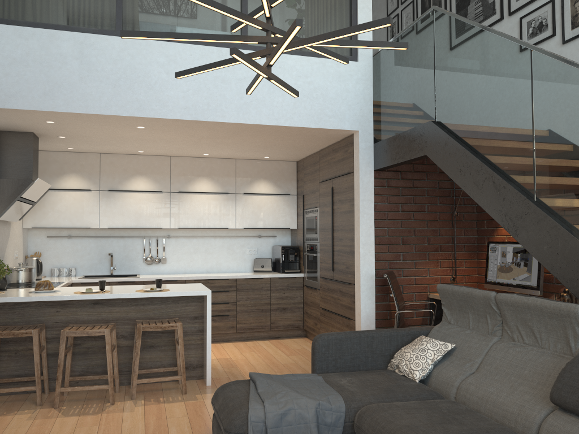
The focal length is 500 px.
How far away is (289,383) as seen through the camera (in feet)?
10.0

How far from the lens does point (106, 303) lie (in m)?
4.50

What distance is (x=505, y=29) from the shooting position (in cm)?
497

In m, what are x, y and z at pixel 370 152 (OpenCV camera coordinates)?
(0.82, -0.65, 5.06)

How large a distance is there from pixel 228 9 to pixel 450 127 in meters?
2.45

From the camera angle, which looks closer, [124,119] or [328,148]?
[124,119]

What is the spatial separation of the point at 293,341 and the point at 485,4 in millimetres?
4472

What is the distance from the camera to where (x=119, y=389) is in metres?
4.30

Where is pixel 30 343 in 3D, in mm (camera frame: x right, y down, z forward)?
(-2227, 1086, 4307)

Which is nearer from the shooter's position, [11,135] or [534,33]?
[534,33]

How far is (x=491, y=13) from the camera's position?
5.15 metres

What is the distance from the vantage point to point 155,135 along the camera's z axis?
5.26 m

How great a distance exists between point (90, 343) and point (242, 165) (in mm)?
3184

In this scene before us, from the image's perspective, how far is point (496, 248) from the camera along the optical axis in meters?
4.84

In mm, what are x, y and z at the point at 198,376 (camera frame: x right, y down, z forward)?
(-851, 1492, 4700)

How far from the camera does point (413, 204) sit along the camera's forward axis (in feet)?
17.0

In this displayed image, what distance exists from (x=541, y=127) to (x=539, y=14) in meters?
2.14

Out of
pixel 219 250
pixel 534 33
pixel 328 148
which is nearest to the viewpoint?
pixel 534 33

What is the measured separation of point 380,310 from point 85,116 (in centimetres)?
331

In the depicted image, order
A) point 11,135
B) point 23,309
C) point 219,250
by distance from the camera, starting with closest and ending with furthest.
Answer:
point 23,309 → point 11,135 → point 219,250

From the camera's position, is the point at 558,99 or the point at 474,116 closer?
the point at 558,99

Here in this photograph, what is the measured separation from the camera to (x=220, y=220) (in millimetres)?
6682

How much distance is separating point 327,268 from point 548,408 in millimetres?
3521
